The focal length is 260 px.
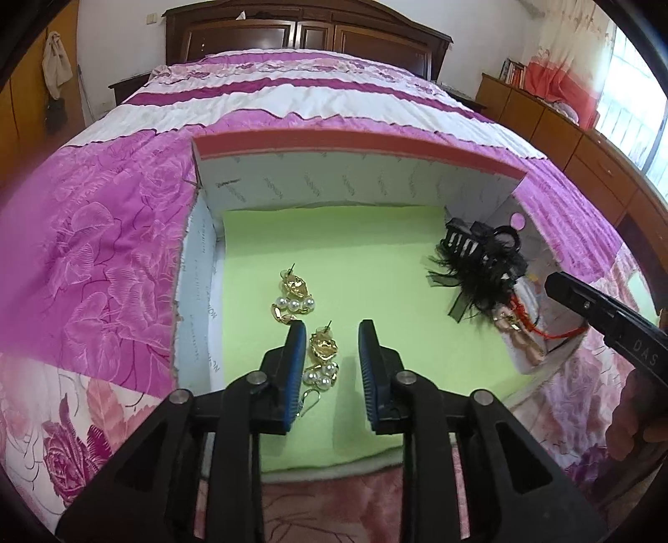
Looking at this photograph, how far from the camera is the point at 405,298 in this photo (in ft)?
0.566

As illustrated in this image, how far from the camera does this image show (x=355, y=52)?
1249mm

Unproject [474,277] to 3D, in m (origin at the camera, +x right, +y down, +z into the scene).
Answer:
(0.113, 0.009, 0.180)

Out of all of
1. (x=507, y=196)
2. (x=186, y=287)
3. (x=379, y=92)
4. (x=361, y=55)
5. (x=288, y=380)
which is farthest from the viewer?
(x=361, y=55)

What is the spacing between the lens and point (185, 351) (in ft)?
0.310

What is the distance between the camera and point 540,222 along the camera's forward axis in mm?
288

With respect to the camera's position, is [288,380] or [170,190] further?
[170,190]

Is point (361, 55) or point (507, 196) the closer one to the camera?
point (507, 196)

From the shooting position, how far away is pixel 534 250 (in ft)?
0.621

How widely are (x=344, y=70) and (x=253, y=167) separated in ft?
3.492

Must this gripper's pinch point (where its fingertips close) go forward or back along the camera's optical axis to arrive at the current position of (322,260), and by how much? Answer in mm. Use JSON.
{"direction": "forward", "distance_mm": 52}

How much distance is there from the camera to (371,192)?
0.185m

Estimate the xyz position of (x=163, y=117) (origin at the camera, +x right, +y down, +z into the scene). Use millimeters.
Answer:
(-344, -307, 378)

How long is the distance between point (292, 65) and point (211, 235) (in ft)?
3.722

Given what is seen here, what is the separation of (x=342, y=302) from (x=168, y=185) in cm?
19.9

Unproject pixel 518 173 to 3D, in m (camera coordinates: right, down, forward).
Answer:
(0.172, -0.085, 0.177)

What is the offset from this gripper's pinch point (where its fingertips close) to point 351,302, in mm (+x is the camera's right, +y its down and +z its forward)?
(14, -11, 35)

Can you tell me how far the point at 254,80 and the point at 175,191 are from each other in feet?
2.234

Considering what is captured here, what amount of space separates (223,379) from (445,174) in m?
0.208

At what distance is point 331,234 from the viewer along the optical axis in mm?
192

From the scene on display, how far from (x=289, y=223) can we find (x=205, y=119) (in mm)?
344

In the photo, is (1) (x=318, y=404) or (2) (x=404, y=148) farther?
(2) (x=404, y=148)

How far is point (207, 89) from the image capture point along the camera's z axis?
57.5 cm

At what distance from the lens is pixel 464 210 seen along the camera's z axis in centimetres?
22.1

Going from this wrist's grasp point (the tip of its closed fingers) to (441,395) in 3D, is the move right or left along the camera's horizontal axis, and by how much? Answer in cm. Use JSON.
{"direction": "right", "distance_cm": 3.4}

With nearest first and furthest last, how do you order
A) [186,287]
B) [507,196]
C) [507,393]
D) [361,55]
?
[186,287] < [507,393] < [507,196] < [361,55]

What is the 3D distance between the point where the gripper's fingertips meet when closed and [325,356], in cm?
1.8
